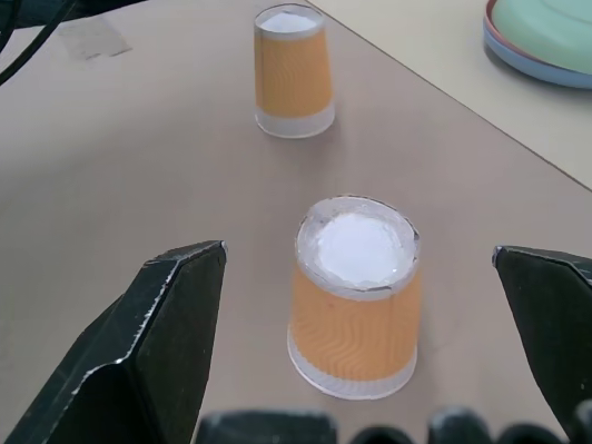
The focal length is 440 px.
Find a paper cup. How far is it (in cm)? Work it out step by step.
Position in the image: (294, 87)
Opposite edges: (292, 4), (296, 137)
Span in the image = √((296 − 292)² + (137 − 4)²) = 133 px
True span ≈ 10.5 cm
Distance = focal length × true span / span in the image = 440 × 10.5 / 133 = 34.7 cm
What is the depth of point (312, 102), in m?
0.365
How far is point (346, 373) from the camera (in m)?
0.216
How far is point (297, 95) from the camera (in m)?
0.357
